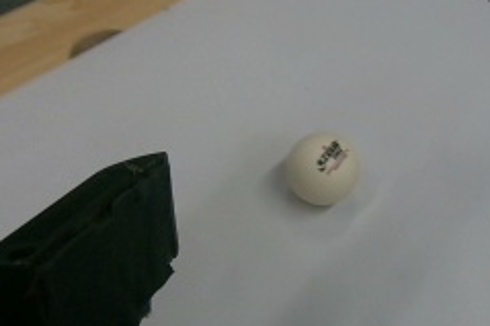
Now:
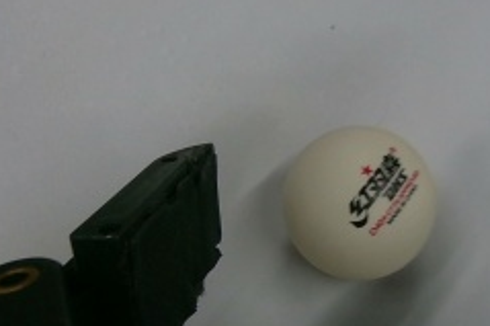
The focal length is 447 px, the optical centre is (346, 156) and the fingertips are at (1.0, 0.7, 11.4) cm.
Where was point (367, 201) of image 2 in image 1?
[325, 160]
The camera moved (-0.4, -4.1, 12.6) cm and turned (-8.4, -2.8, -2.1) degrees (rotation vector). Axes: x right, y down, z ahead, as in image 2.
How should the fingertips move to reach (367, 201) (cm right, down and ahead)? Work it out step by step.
Same point in image 1: (325, 160)
Lens distortion: small
With the camera's turn undone = (325, 160) rotated by (8.4, 2.8, 2.1) degrees = (348, 94)
Parallax in y = 94 − 201 = -107 px
Pixels from centre = 94 − 156 = -62 px
Depth = (focal length × move down − pixels from centre × move ahead) ÷ parallax = (447 × (-4.1) − (-62) × 12.6) ÷ (-107) = (-1832.7 − (-781.2)) ÷ (-107) = -1051.5 ÷ (-107) = 9.8 cm
Right of the camera = (x − centre x) × depth ÷ focal length = (367 − 346) × 9.8 ÷ 447 = 0.5 cm
Down from the camera = (y − centre y) × depth ÷ focal length = (201 − 156) × 9.8 ÷ 447 = 1.0 cm
From the fingertips = (right, down, depth) − fingertips = (0.5, 1.0, 9.8) − (1.0, 0.7, 11.4) = (-0.5, 0.3, -1.6) cm
If I closed now, would that point be between the fingertips? yes
